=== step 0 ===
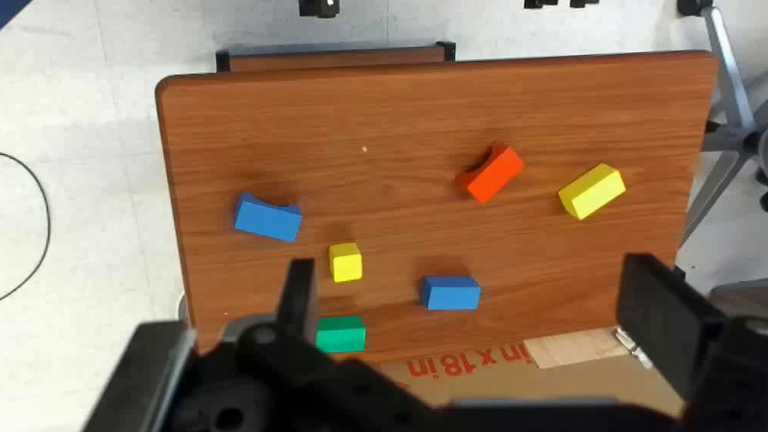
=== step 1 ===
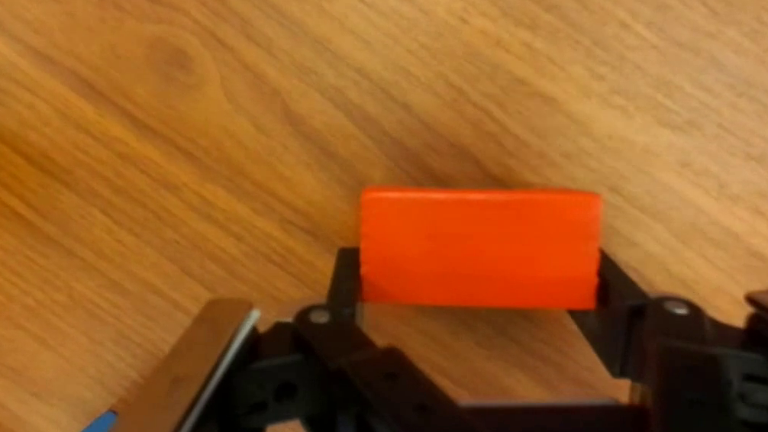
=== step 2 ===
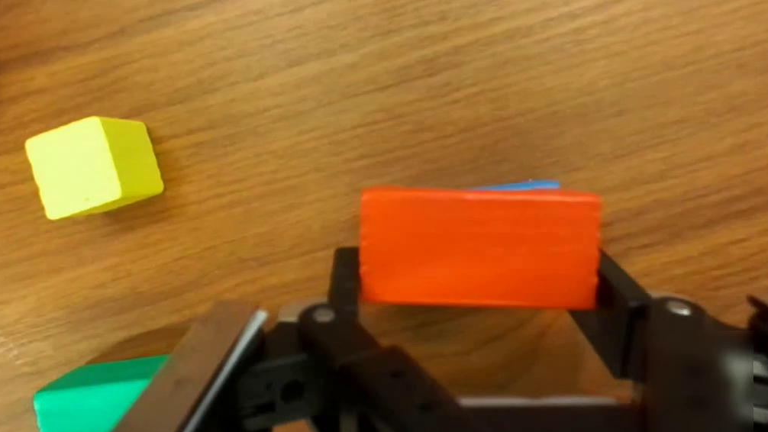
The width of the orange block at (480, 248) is 3.1 cm.
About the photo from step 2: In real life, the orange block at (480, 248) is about 6.3 cm long.
